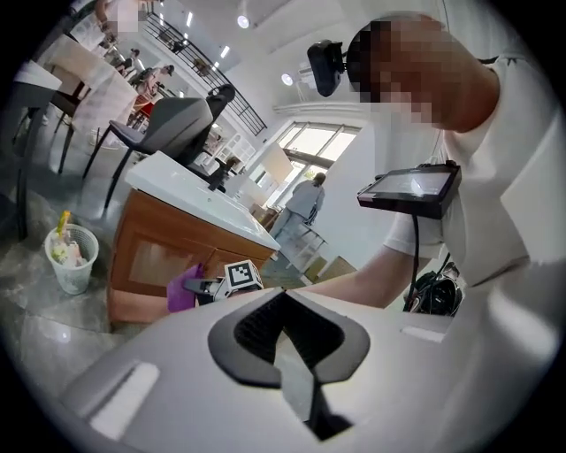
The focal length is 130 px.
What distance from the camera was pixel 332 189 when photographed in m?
3.11

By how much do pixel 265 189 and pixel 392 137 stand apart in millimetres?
3337

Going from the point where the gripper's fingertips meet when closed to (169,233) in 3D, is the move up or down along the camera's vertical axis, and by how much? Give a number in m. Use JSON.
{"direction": "up", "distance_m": 0.030}

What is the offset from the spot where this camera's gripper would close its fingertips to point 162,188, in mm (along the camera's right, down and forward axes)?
(-298, -140, 143)

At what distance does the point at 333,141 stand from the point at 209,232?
5223mm

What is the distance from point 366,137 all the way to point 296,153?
2.46 meters

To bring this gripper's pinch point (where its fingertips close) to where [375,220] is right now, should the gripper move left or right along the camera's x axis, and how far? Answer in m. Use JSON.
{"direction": "right", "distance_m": 1.898}

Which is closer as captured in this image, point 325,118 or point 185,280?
point 185,280

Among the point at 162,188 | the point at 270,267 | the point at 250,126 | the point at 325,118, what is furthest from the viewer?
the point at 250,126

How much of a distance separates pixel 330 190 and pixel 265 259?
9.715ft

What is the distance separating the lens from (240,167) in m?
5.06

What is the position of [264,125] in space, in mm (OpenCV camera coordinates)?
(-914, -5289, 6095)

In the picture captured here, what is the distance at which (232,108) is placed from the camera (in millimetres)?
4751

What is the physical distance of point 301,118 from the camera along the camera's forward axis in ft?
17.39

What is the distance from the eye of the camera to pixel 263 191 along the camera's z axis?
377.5 centimetres

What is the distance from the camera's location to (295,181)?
426.4 cm

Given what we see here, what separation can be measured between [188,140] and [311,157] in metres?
4.18

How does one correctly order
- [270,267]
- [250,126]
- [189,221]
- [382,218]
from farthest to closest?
1. [250,126]
2. [382,218]
3. [270,267]
4. [189,221]

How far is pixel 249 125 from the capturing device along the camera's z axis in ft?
18.77

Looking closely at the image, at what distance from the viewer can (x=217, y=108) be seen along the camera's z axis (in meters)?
0.75

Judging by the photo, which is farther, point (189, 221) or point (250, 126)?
point (250, 126)

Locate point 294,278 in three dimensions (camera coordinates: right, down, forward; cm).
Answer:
(22.1, 99.7, 237.4)

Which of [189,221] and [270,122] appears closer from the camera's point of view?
[189,221]

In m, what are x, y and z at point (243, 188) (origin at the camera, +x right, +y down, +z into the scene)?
(-0.999, -0.933, 3.331)

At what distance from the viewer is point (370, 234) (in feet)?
7.83

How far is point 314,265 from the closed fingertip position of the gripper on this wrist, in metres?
2.81

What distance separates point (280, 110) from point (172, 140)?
24.030ft
